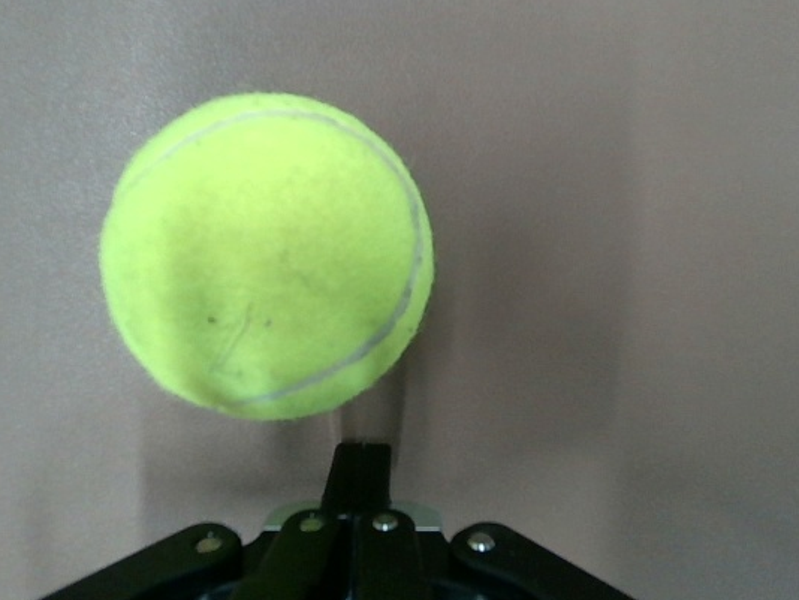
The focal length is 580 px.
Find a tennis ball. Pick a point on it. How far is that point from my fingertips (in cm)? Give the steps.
Where the fingertips would meet: pixel (361, 477), depth ≈ 16.4 cm
Tennis ball: pixel (265, 255), depth ≈ 9.4 cm
Ahead = object depth − fingertip depth = 9.4 − 16.4 = -7.0 cm
Right of the fingertips ≈ -1.1 cm
Down from the fingertips ≈ -6.3 cm
Total distance = √(ahead² + right² + down²) = √((-7.0)² + (-1.1)² + (-6.3)²) = 9.5 cm
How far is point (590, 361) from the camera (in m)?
0.163
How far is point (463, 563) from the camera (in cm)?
10.5
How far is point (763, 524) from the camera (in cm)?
17.5
